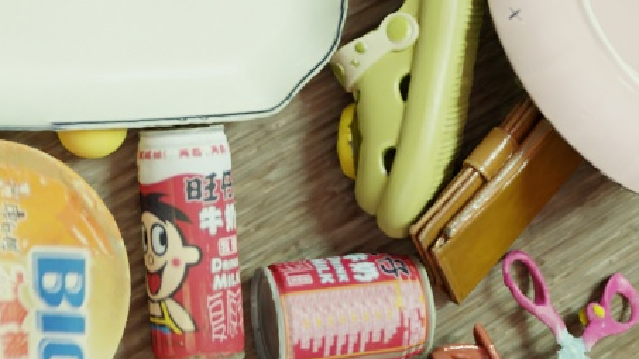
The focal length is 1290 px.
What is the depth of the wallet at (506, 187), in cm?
75.8
